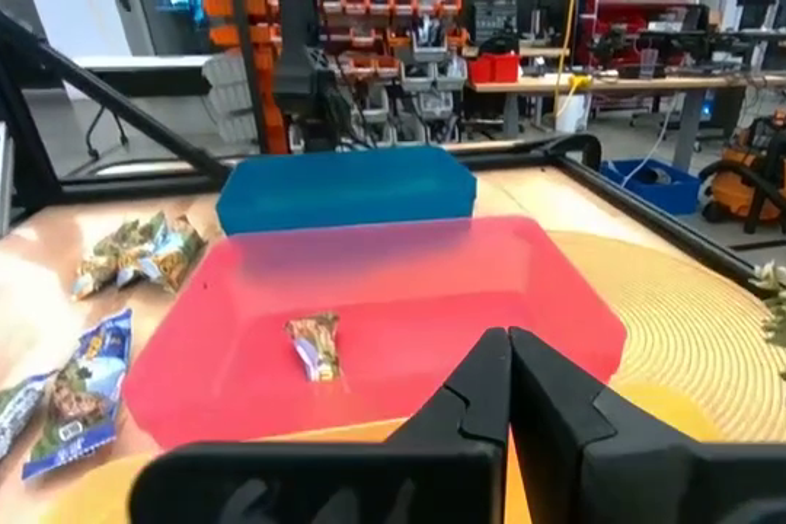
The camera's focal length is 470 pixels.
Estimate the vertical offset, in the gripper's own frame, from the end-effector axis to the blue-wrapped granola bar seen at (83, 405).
Down 114 mm.
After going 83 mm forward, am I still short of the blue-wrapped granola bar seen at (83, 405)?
Yes.
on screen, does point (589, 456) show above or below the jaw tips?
Below.
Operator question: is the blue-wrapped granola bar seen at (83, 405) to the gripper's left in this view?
Yes.
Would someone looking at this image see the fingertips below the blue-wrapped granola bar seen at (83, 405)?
No.
